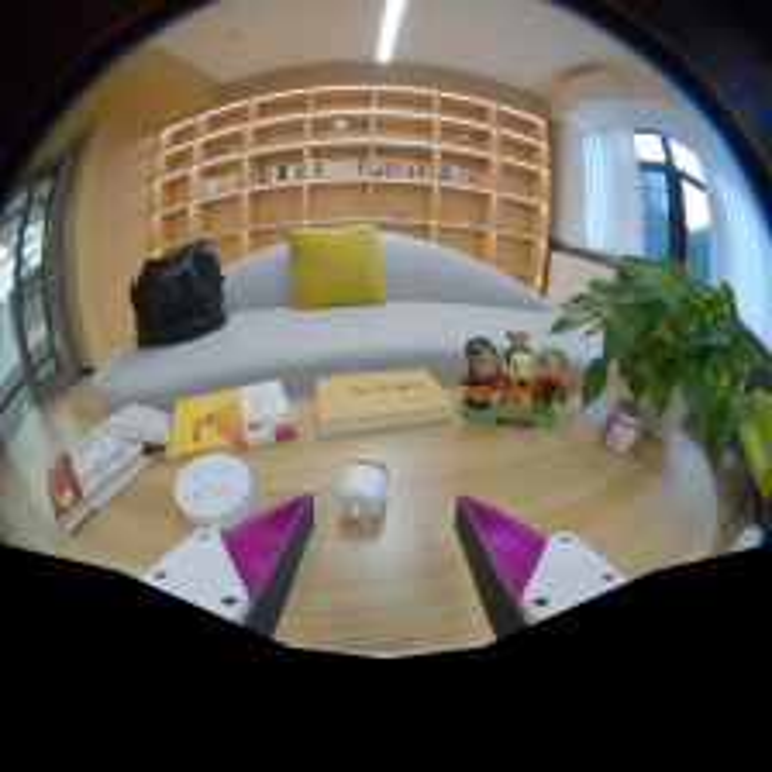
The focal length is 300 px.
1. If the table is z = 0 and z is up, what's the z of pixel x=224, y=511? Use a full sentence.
Measured up from the table, pixel x=224, y=511 is at 30 mm.
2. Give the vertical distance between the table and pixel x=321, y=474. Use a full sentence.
Pixel x=321, y=474 is 0 mm above the table.
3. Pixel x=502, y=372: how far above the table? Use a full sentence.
Pixel x=502, y=372 is 72 mm above the table.
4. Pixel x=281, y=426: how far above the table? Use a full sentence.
Pixel x=281, y=426 is 18 mm above the table.
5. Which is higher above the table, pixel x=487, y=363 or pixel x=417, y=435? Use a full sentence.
The one that's higher is pixel x=487, y=363.
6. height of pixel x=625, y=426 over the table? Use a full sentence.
Pixel x=625, y=426 is 51 mm above the table.
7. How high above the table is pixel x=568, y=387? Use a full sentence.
Relative to the table, the height of pixel x=568, y=387 is 69 mm.
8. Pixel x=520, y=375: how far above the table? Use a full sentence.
Measured up from the table, pixel x=520, y=375 is at 75 mm.
